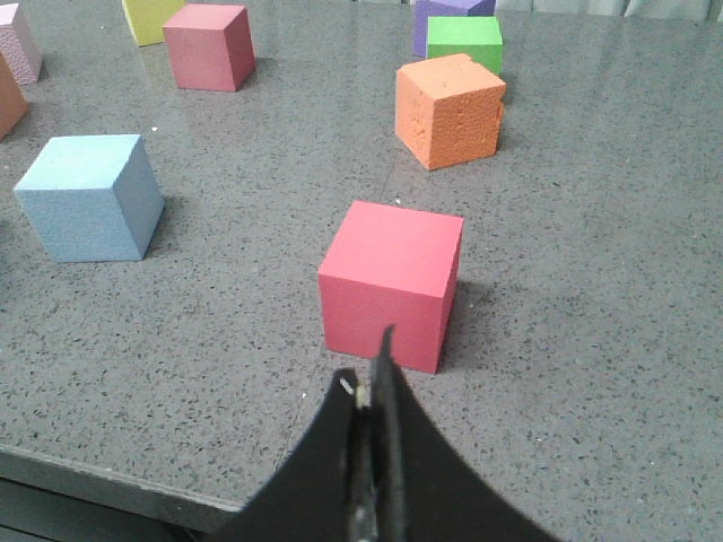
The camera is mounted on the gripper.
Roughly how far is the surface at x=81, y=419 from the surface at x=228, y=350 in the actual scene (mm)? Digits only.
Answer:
78
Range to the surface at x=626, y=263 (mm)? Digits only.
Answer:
350
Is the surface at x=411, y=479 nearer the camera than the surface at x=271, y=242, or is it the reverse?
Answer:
surface at x=411, y=479
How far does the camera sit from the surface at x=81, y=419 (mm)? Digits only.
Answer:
281
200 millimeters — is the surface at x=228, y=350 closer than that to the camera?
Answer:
no
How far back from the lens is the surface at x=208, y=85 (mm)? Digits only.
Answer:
537
